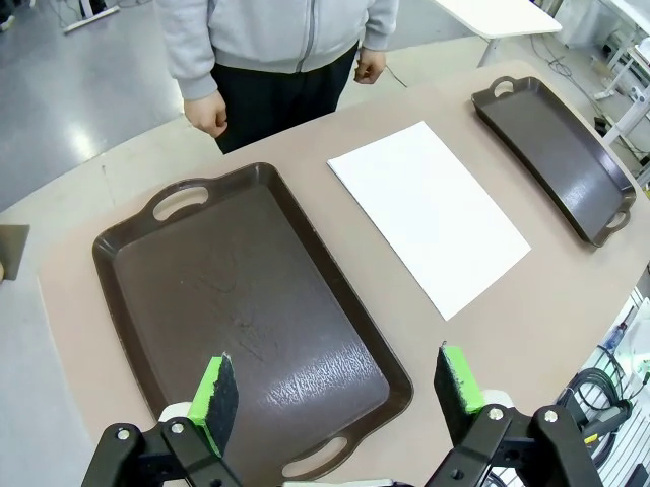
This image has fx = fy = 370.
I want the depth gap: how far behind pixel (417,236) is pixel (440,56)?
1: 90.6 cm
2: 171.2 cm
2
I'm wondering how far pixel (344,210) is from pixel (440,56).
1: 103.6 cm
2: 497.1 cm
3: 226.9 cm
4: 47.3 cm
3
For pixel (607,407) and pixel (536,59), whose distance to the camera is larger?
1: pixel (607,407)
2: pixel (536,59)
2
